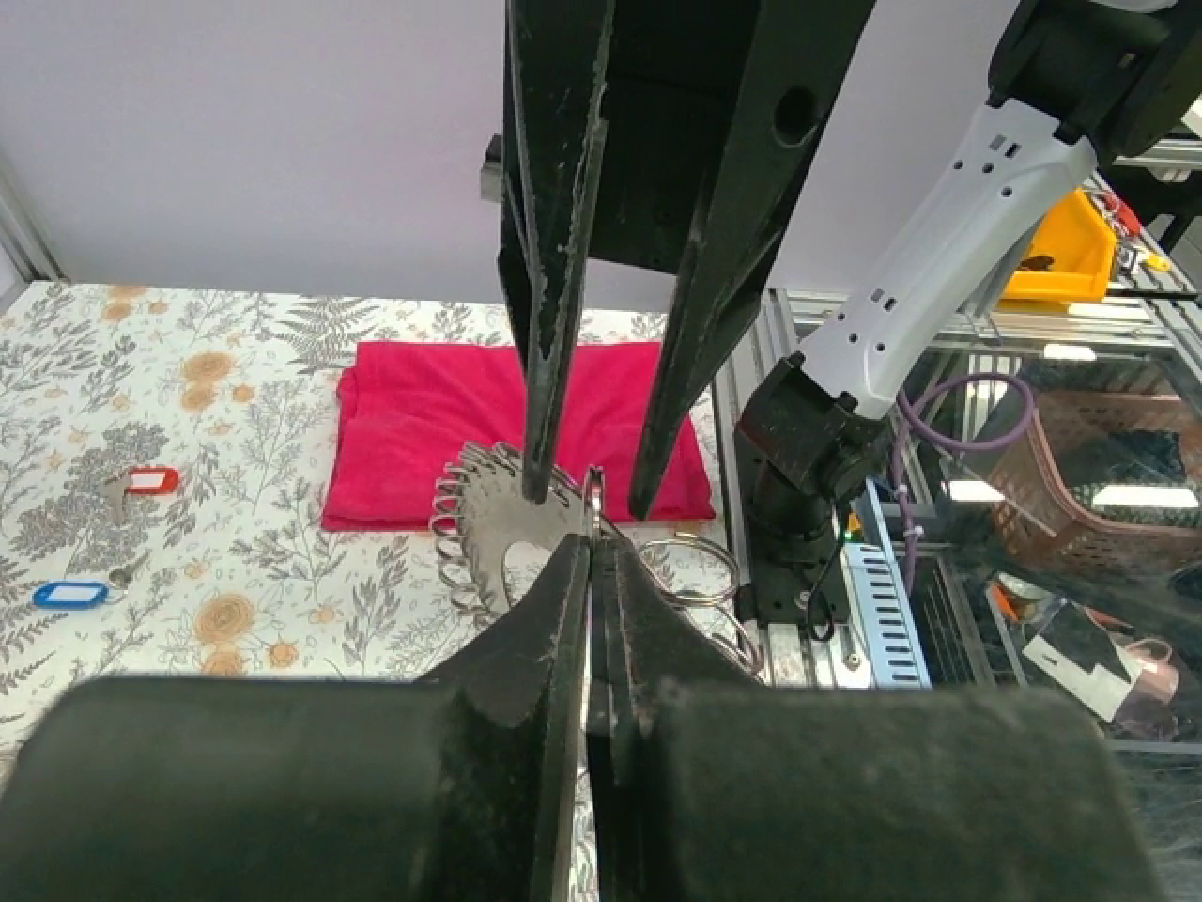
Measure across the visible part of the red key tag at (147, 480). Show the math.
Real size ≈ 3.8 cm
Edges: (130, 480), (177, 480)
Size in pixels = 177 - 130 = 47 px
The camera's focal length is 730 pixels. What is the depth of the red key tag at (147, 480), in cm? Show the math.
Depth = focal length * real size / size in pixels = 730 * 3.8 / 47 = 59.0 cm
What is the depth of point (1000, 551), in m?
0.603
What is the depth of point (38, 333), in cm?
70.4
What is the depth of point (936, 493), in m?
0.639
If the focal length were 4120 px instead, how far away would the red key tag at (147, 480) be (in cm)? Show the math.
Depth = focal length * real size / size in pixels = 4120 * 3.8 / 47 = 333.1 cm
